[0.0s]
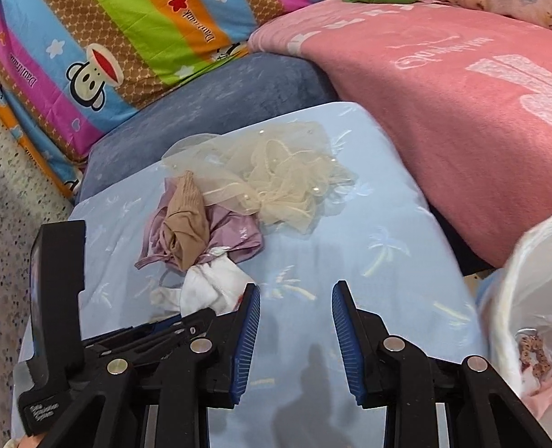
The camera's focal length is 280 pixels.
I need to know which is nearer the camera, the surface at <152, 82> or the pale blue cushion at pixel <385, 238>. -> The pale blue cushion at pixel <385, 238>.
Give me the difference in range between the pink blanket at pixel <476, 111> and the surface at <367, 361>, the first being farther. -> 18.9 centimetres.
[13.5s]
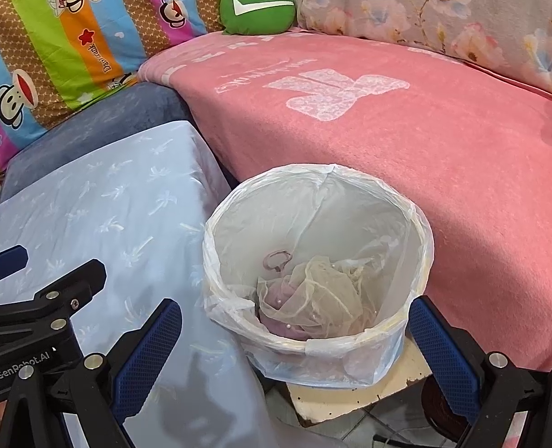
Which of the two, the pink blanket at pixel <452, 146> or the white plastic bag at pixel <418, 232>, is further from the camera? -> The pink blanket.
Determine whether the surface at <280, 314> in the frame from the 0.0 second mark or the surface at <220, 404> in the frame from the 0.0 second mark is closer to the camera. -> The surface at <220, 404> in the frame from the 0.0 second mark.
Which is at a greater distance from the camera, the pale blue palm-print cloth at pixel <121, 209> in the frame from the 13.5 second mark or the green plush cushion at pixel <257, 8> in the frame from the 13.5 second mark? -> The green plush cushion.
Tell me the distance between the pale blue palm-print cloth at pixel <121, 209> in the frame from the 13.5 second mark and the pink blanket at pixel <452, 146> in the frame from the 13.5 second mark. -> 50.9 centimetres.
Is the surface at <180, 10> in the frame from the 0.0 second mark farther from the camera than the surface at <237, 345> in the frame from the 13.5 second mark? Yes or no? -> Yes.
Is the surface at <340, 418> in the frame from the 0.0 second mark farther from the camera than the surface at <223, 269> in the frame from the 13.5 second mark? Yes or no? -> No.
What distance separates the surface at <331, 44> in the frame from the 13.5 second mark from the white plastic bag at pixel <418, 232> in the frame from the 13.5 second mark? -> 77.0 centimetres.
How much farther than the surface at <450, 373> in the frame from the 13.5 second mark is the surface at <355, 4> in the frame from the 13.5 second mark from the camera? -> 71.3 centimetres.
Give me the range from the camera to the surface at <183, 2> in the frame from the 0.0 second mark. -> 65.5 centimetres.
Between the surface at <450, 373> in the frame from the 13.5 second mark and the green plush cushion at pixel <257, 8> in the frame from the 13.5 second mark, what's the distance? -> 136.7 centimetres.
